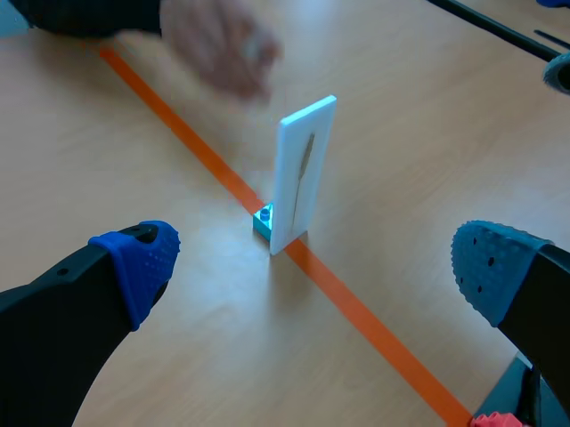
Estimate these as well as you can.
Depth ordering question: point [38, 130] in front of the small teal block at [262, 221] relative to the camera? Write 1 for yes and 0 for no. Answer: 0
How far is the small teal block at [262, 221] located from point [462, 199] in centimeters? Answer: 21.4
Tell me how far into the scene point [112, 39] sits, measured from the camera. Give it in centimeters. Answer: 46.0
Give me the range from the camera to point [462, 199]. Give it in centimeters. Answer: 36.4
